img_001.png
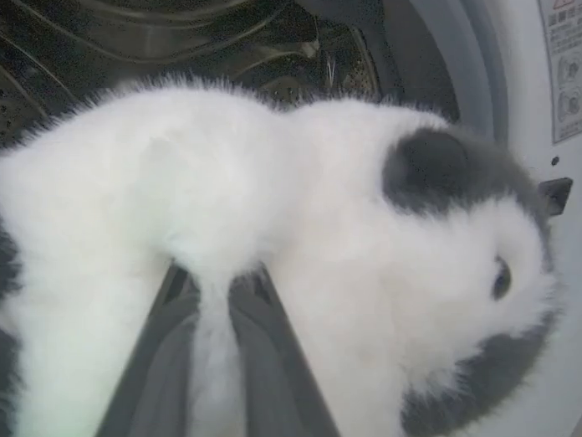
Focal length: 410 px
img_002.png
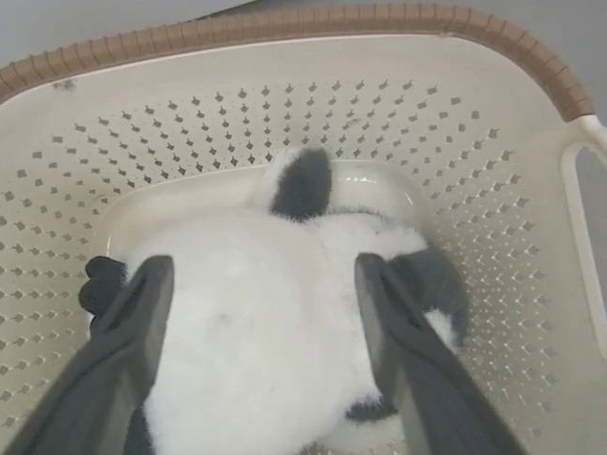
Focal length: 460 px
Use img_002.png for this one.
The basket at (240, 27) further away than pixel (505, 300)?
nope
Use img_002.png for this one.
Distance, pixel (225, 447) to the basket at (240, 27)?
~187 mm
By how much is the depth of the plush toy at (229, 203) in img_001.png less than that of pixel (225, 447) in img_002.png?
114 mm
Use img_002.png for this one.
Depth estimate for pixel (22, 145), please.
~226 mm
